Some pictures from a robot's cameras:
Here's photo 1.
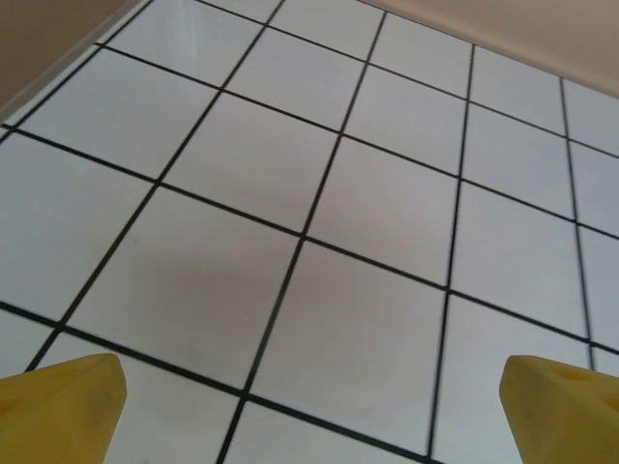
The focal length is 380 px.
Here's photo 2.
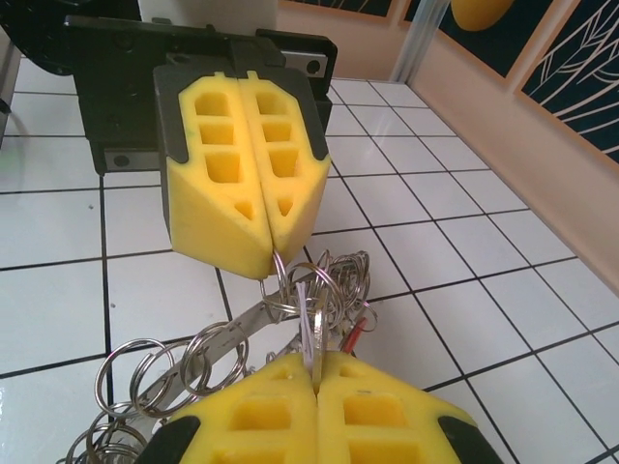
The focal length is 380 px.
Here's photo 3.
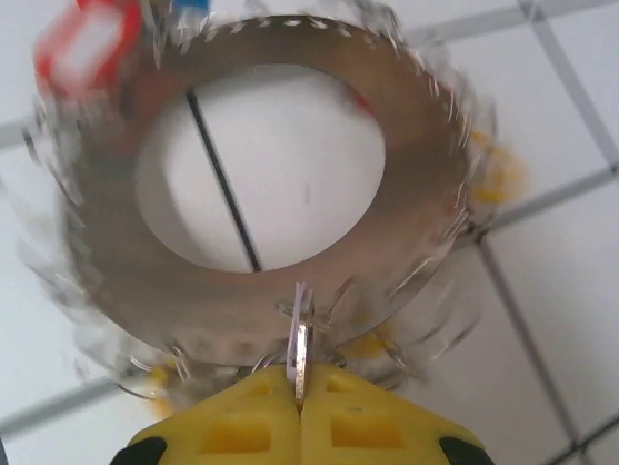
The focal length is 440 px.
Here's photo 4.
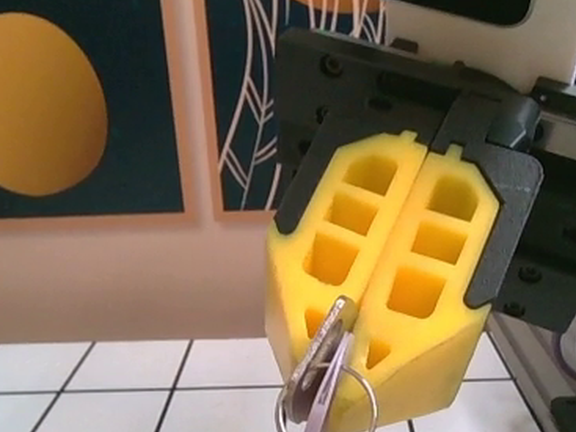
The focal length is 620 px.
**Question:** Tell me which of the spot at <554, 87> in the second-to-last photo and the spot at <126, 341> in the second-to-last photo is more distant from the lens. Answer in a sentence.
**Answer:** The spot at <554, 87> in the second-to-last photo is more distant.

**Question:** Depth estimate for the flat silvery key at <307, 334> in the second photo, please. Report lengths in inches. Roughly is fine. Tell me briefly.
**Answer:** Depth: 3 inches.

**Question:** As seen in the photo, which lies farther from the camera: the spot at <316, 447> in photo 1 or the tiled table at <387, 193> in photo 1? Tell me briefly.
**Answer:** The tiled table at <387, 193> in photo 1, by depth.

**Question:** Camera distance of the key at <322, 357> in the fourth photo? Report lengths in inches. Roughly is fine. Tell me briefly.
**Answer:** Looks like 5 inches.

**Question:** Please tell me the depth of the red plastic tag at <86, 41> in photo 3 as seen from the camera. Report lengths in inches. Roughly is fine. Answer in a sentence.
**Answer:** Its depth is about 7 inches.

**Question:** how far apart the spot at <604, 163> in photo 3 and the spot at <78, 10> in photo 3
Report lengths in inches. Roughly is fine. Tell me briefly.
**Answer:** 10 inches or so.

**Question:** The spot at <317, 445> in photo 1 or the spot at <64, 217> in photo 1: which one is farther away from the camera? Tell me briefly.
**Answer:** The spot at <64, 217> in photo 1.

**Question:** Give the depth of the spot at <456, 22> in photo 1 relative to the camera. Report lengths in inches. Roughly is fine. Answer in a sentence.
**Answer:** The camera is 17 inches from the spot at <456, 22> in photo 1.

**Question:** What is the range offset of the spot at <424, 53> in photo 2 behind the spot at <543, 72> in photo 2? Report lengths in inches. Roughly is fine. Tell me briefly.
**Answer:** Approximately 9 inches.

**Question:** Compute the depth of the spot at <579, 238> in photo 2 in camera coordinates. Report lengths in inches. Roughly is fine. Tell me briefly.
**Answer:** About 23 inches.

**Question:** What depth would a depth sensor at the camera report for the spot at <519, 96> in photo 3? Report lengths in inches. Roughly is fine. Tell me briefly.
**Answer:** Roughly 9 inches from the viewpoint.

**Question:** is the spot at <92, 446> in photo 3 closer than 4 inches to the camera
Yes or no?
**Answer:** No

